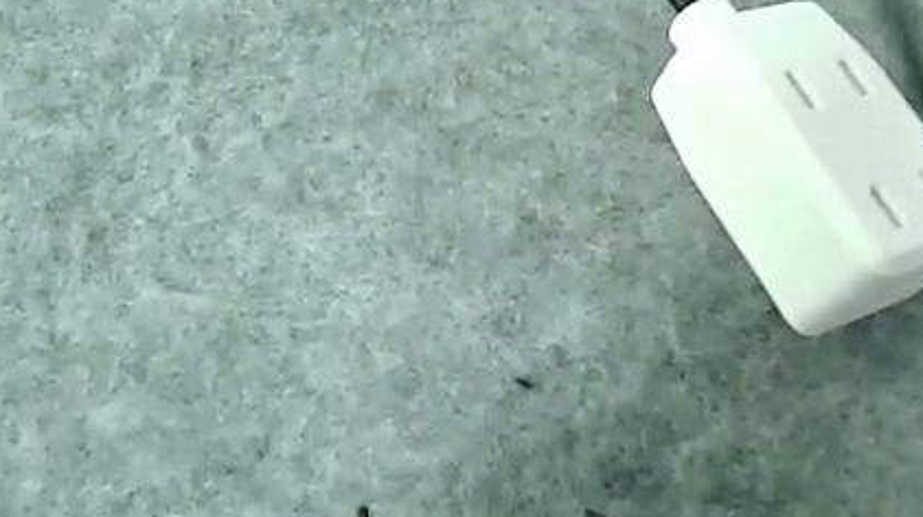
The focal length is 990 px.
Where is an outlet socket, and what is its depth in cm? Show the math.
Pixel: (823, 156)
Opposite edges: (714, 215), (891, 83)
Size in the image = √((891 - 714)² + (215 - 83)²) = 221 px
True size ≈ 3.3 cm
Depth = focal length × true size / size in the image = 990 × 3.3 / 221 = 14.8 cm
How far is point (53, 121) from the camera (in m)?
0.19
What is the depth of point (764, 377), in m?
0.16
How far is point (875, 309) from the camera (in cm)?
15.1
